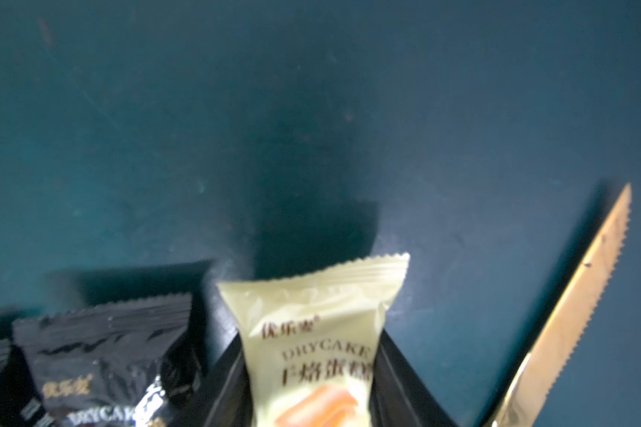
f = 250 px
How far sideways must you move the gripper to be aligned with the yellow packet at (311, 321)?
left: 0.2 centimeters

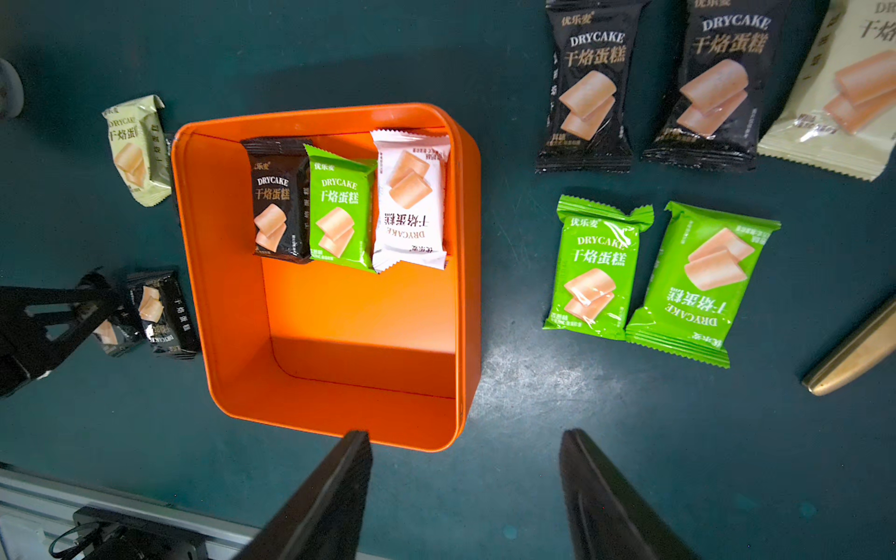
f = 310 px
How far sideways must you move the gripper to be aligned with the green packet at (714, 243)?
right: 13.8 centimeters

